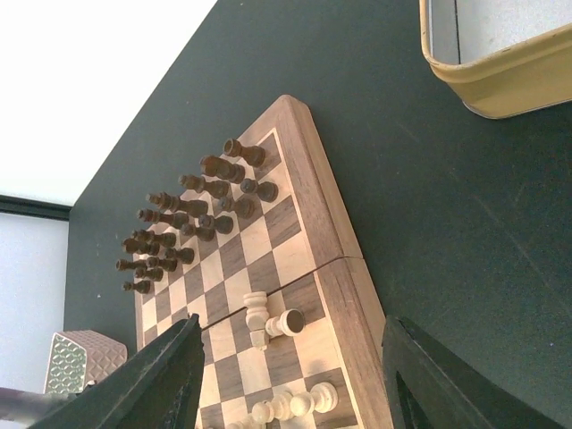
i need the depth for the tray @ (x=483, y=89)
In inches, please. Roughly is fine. The depth is 6 inches.
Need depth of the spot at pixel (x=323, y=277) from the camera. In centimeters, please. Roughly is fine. Roughly 22 centimeters from the viewpoint.
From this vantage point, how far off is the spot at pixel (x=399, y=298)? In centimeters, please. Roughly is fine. The spot at pixel (x=399, y=298) sits about 21 centimeters away.
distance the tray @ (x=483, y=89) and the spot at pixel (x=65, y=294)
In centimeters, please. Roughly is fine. Close to 80 centimeters.
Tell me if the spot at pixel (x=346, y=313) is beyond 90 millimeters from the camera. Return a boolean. True
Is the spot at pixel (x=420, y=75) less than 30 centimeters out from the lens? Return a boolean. True
